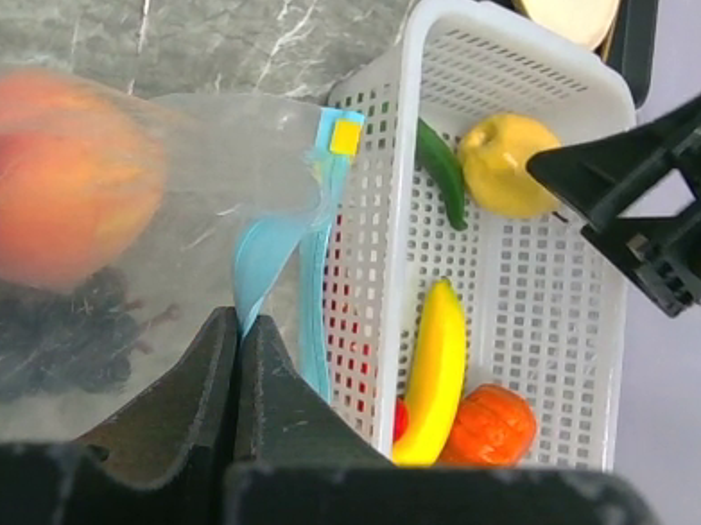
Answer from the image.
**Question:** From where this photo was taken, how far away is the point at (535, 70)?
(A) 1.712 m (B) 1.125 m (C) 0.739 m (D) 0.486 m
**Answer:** (D) 0.486 m

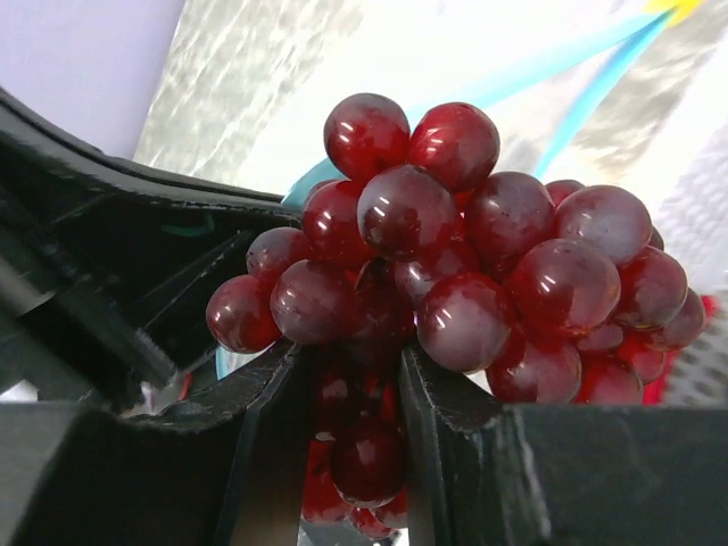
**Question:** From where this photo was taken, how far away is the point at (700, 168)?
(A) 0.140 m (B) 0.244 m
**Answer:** (B) 0.244 m

